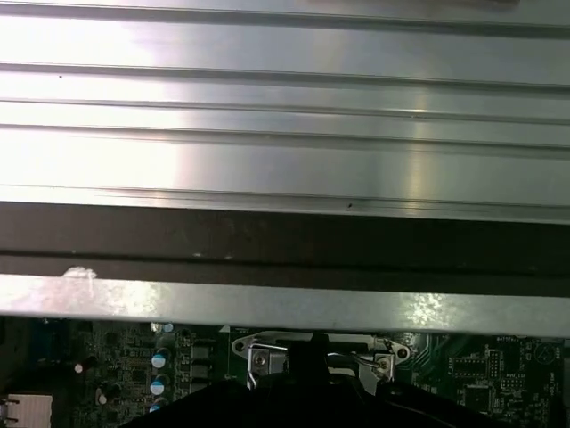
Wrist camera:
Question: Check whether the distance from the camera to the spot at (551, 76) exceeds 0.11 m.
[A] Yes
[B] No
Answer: [A]

